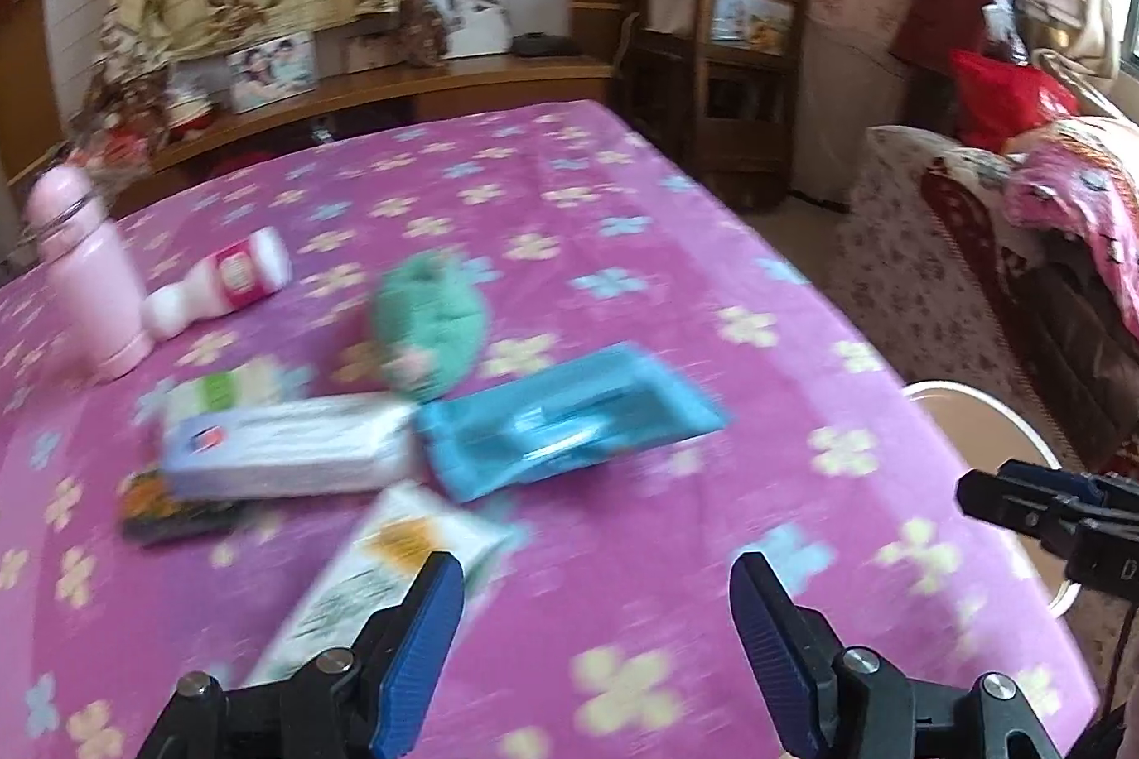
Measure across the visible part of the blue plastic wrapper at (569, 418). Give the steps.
True size: about 4.5 cm
Edges: (555, 366), (584, 467)
Apparent size = sqrt((584 - 555)^2 + (467 - 366)^2) = 105 px
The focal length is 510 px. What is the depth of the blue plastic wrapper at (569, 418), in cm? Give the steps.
Depth = focal length * true size / apparent size = 510 * 4.5 / 105 = 21.9 cm
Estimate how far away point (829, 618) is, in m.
0.190
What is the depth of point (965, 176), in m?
0.560
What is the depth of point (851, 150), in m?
1.318
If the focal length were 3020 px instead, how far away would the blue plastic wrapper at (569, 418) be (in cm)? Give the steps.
Depth = focal length * true size / apparent size = 3020 * 4.5 / 105 = 129.4 cm
